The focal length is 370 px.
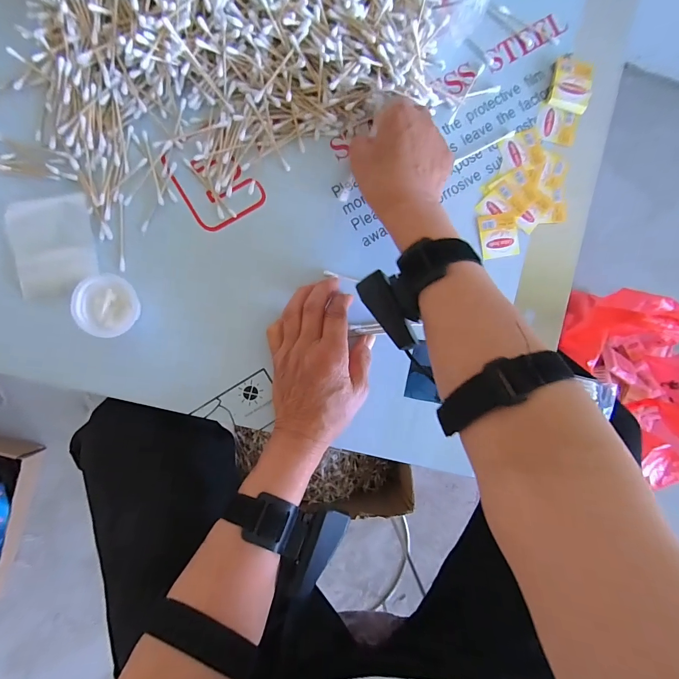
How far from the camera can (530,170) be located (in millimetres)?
377

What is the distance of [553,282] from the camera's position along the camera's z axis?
37.5 centimetres

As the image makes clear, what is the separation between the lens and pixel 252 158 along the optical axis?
35.1cm

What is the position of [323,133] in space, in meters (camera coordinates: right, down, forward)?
(-0.016, -0.200, 0.357)

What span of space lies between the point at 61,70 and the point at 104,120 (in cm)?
4.7

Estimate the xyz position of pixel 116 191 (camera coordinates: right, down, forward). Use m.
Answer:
(-0.207, -0.137, 0.341)

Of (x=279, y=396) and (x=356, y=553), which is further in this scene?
(x=356, y=553)

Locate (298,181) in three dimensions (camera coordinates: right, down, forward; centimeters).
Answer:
(-4.0, -15.5, 36.0)

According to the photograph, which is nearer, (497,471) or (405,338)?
(497,471)

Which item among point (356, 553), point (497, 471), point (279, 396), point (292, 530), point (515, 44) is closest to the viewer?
point (497, 471)

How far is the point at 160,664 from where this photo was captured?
225 mm

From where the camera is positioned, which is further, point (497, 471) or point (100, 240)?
point (100, 240)

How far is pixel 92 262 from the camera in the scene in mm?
341

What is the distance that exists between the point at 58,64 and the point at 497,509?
0.49 metres

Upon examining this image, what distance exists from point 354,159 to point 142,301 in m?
0.24

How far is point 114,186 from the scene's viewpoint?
0.34 meters

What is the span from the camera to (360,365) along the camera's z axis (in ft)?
1.11

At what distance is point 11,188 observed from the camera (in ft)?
1.08

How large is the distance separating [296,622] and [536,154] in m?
0.51

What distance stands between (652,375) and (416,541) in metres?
0.59

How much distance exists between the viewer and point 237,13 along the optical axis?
31.6 centimetres

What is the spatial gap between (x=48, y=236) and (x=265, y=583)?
0.35m

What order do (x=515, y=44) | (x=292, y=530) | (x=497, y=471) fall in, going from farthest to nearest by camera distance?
1. (x=515, y=44)
2. (x=292, y=530)
3. (x=497, y=471)
